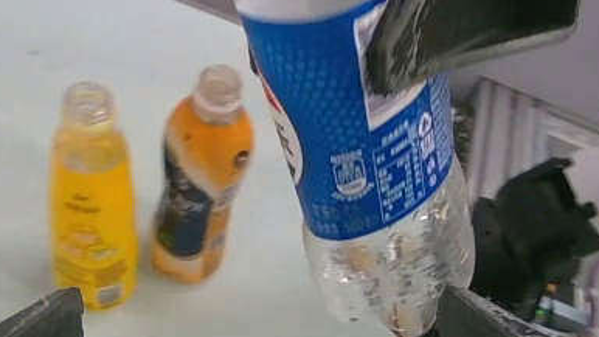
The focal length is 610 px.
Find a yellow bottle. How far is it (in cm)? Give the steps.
Position in the image: (92, 193)
Endpoints: (50, 200), (132, 192)
Size in the image = sqrt((132 - 50)^2 + (200 - 192)^2) = 82 px
Real size ≈ 5.4 cm
Depth = focal length * real size / size in the image = 610 * 5.4 / 82 = 40.2 cm
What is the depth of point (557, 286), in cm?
61.6
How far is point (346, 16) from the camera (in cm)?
14.6
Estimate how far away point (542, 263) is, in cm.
50.2
